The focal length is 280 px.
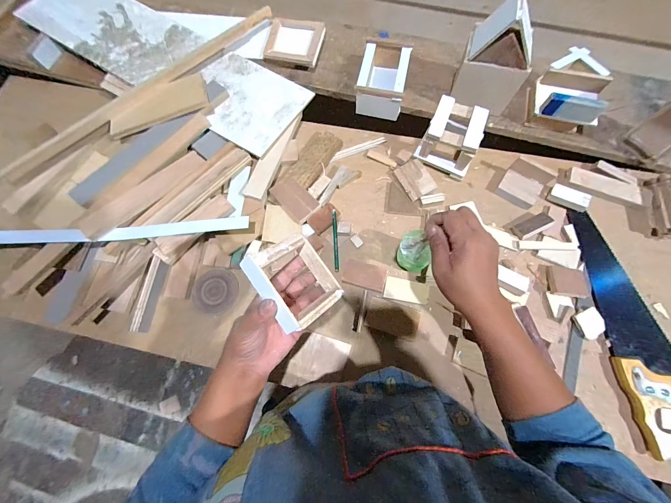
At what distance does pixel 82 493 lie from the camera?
1131 millimetres

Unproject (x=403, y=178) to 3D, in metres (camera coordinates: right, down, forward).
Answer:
(0.138, -0.147, 0.568)

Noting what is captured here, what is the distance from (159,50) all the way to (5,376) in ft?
5.050

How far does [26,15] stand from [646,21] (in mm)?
1474

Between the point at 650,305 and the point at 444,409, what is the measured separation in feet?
1.571

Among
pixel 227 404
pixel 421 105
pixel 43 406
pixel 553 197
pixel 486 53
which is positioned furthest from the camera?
pixel 43 406

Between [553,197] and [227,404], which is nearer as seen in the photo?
[227,404]

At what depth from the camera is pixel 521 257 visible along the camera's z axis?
20.57 inches

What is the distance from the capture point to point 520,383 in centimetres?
31.0

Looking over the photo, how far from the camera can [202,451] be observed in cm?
29.6

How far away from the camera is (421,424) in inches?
10.33

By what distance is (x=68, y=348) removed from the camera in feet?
4.178

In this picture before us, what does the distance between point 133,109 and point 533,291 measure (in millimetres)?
831

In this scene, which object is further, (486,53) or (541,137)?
(541,137)

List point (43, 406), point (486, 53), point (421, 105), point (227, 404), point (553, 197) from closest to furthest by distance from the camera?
point (227, 404)
point (486, 53)
point (553, 197)
point (421, 105)
point (43, 406)

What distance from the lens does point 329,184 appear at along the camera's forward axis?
1.863 ft

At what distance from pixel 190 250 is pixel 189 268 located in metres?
0.035

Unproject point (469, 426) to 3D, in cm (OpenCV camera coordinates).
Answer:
(12.6, 16.4, 26.5)

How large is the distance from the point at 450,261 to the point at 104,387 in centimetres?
154.6

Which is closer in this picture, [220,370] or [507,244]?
[220,370]

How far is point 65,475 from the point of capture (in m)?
1.131

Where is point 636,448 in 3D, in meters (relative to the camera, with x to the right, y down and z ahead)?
(0.457, 0.300, 0.429)

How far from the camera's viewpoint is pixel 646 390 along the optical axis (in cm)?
43.4
